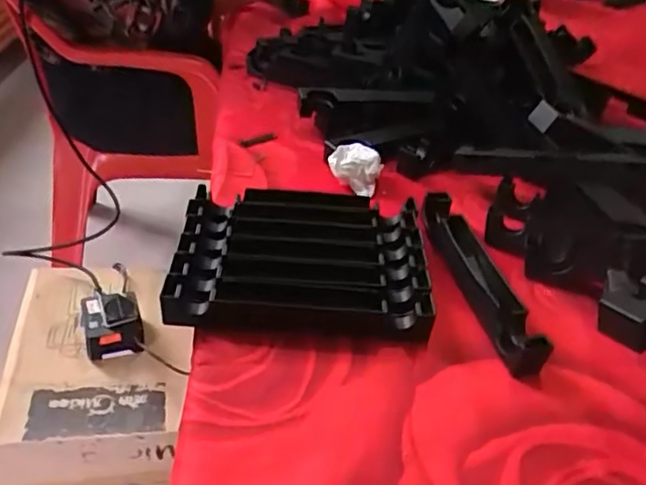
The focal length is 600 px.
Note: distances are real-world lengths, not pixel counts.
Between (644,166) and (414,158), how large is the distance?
0.746 ft

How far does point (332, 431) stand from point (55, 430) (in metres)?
0.46

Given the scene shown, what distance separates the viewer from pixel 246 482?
0.35 meters

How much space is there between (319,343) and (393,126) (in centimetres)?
33.6

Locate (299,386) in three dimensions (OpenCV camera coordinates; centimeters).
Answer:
(-1.6, 9.8, 41.3)

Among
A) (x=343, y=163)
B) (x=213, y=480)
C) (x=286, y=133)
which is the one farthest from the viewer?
(x=286, y=133)

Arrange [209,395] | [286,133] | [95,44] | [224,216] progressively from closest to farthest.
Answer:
1. [209,395]
2. [224,216]
3. [286,133]
4. [95,44]

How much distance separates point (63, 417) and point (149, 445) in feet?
0.35

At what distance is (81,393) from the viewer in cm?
75.4

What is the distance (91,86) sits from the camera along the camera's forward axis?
2.874 feet

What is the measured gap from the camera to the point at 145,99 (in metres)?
0.88

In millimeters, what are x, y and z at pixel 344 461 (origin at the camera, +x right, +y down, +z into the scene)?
(13, 132, 363)

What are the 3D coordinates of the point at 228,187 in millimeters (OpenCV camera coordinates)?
(-95, -55, 604)

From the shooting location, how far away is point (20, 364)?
766mm

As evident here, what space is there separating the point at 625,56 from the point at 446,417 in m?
1.08

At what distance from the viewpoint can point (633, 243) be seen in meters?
0.45

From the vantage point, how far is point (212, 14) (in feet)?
3.36

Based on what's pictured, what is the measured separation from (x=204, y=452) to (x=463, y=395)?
0.18 meters

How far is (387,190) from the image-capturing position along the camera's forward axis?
0.63 metres

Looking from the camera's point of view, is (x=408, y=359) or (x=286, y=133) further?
(x=286, y=133)

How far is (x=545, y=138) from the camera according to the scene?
0.61 meters

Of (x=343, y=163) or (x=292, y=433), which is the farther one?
(x=343, y=163)

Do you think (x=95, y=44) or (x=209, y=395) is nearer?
(x=209, y=395)
